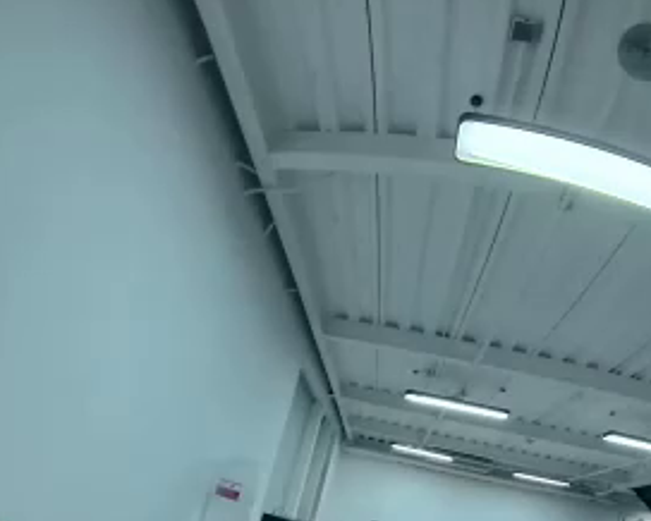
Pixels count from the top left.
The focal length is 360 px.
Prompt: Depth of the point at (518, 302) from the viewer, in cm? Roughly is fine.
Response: 229 cm

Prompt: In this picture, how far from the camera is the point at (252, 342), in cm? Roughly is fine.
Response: 206 cm

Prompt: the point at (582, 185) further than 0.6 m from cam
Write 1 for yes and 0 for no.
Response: 1

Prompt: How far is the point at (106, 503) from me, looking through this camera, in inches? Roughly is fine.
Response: 37 in

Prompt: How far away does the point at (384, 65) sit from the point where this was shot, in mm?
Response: 1563 mm

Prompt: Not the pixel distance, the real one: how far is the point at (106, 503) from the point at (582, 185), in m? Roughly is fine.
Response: 2.14 m

